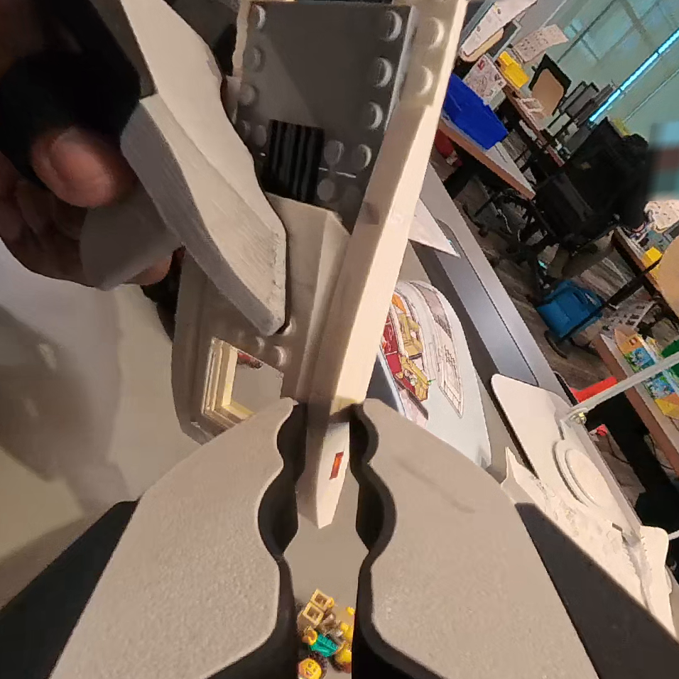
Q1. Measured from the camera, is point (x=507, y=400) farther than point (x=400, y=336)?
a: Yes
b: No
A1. a: Yes

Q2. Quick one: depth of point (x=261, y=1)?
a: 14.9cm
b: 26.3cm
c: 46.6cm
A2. a: 14.9cm

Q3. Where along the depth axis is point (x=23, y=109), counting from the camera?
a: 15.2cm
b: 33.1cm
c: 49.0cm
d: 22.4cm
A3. a: 15.2cm

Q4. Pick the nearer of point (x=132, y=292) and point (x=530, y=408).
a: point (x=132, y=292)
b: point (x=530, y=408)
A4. a: point (x=132, y=292)

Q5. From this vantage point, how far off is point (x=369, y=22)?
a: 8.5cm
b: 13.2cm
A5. b: 13.2cm

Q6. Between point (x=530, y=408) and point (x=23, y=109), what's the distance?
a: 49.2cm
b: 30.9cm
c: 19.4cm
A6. a: 49.2cm

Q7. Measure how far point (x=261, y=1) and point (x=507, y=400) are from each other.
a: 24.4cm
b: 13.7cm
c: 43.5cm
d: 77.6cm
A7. c: 43.5cm

